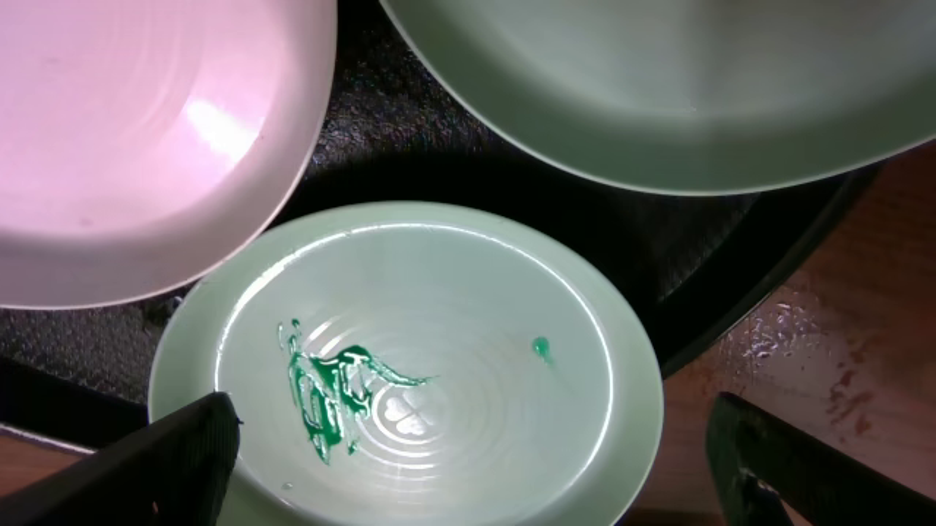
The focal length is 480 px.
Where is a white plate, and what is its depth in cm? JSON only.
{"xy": [508, 443], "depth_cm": 20.2}
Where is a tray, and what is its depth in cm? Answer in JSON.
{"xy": [696, 254], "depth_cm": 18.3}
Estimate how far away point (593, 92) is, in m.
0.140
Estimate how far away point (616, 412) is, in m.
0.189
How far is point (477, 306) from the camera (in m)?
0.174
